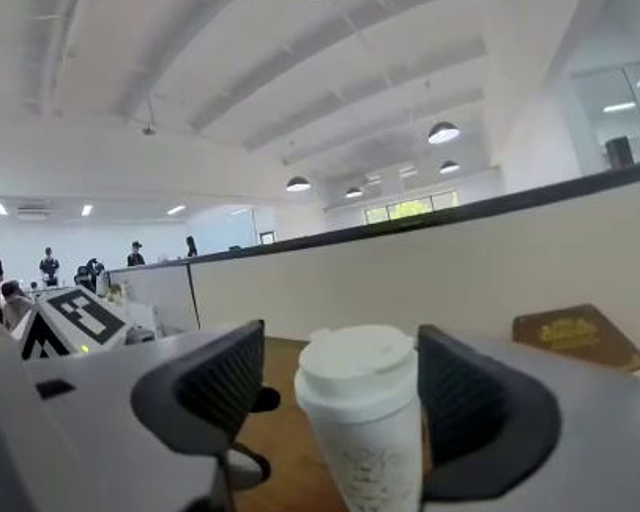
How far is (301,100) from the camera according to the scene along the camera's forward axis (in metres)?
3.807

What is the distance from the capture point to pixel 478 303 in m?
0.426

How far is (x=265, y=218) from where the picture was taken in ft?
18.411

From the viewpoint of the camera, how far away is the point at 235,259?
0.810 meters

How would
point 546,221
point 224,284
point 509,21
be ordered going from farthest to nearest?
1. point 509,21
2. point 224,284
3. point 546,221

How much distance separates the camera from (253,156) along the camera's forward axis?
532.7cm

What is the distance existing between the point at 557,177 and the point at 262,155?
19.296 feet

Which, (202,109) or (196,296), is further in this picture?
(202,109)

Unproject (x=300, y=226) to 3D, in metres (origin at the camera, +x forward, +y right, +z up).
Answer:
(5.874, -0.494, 0.732)

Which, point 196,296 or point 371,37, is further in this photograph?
point 371,37

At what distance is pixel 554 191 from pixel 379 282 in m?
0.423

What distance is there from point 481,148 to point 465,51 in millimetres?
2598

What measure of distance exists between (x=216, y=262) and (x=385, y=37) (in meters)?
3.664

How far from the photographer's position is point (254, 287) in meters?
0.776

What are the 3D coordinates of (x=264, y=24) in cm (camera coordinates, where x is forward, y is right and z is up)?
(210.1, -78.4, 285.7)

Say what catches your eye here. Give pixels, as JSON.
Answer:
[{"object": "bottle", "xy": [375, 449]}]

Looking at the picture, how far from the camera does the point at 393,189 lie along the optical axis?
17.633ft

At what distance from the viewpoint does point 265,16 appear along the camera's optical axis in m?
1.983
